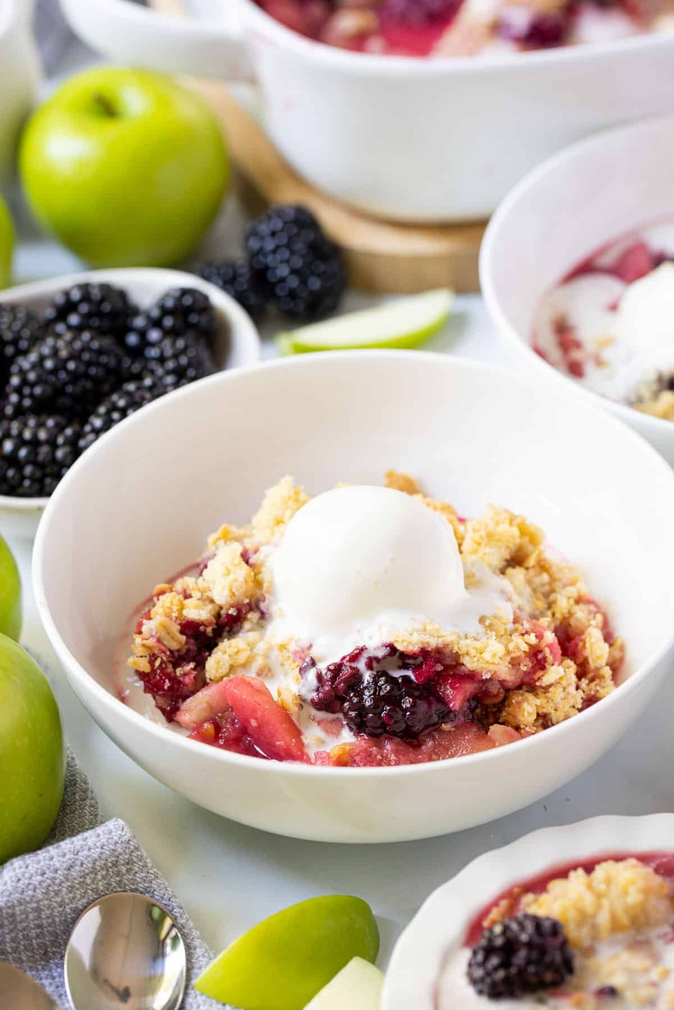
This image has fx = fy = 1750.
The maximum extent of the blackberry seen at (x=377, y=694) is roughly 3.7 centimeters.
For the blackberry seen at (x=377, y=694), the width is 2.2 centimeters.
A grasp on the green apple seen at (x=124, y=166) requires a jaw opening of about 7.3 centimeters.
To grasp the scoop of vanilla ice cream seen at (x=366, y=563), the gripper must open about 4.5 centimeters.
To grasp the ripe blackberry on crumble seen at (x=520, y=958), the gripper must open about 2.2 centimeters.
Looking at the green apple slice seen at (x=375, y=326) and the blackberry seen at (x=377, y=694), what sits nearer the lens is the blackberry.
